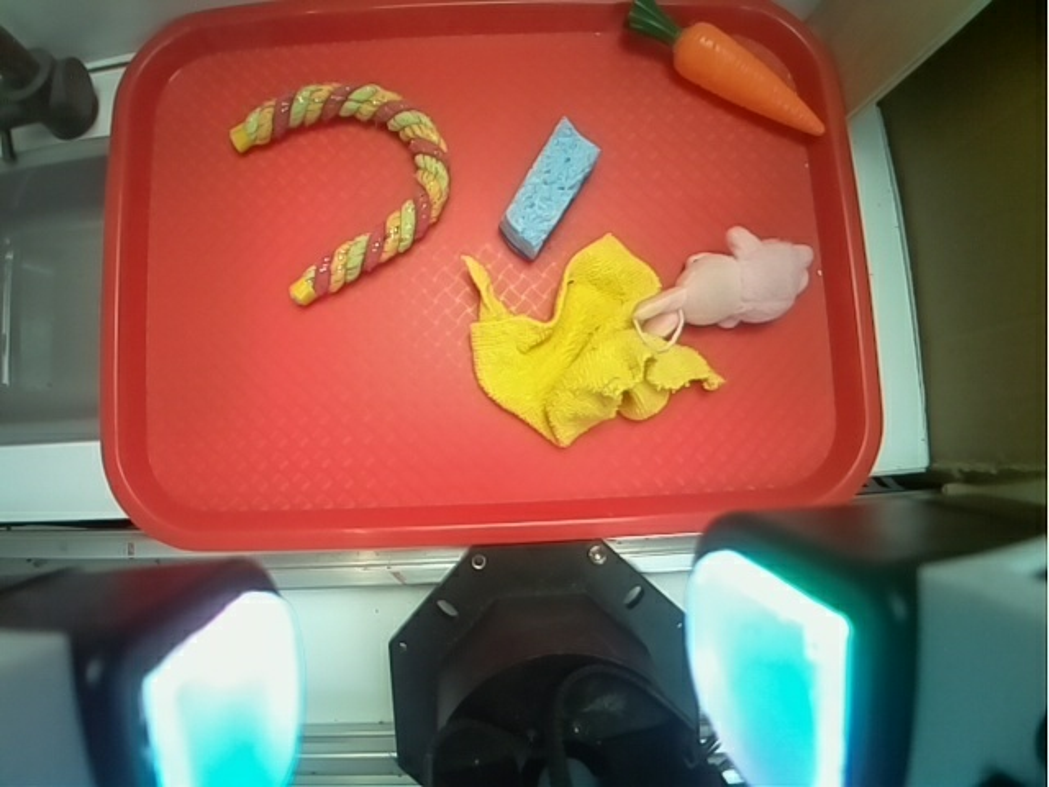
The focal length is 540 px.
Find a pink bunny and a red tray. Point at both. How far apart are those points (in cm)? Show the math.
Pink bunny: pixel (748, 281), depth ≈ 26.7 cm
Red tray: pixel (326, 476), depth ≈ 28.6 cm
Difference in the image plane ≈ 23.8 cm
Depth difference = 28.6 − 26.7 = 1.9 cm
Total distance = √(difference in the image plane² + depth difference²) = √(23.8² + 1.9²) = 23.9 cm
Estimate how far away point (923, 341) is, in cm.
30.1
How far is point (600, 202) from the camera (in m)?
0.299
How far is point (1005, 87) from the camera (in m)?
0.225
